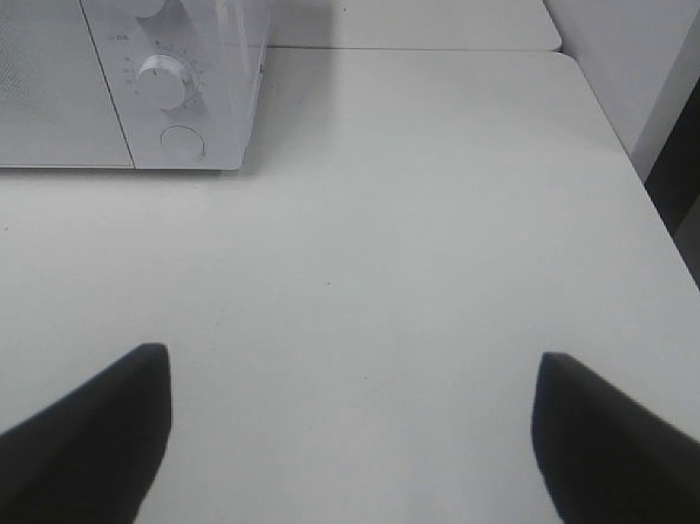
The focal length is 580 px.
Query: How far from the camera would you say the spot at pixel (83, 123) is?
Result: 48.0 cm
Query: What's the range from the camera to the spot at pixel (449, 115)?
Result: 59.9 cm
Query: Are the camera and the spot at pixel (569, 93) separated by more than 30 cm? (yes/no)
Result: yes
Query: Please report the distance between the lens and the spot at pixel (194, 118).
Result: 47.5 cm
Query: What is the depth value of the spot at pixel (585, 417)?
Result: 10.1 cm
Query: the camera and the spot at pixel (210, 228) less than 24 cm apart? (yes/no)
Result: no
